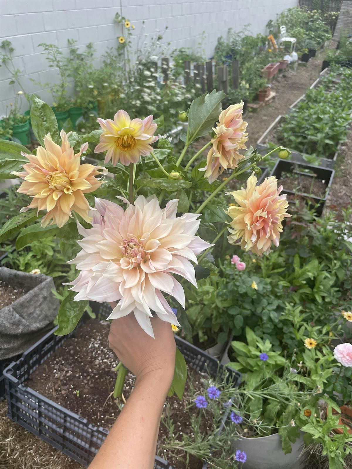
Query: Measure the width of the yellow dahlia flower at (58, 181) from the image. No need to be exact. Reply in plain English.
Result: I'd put it at 5 in.
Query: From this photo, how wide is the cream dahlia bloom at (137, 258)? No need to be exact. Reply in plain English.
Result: Best guess: 8 in.
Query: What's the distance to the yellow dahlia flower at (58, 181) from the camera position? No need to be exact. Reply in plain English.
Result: It's 21 in away.
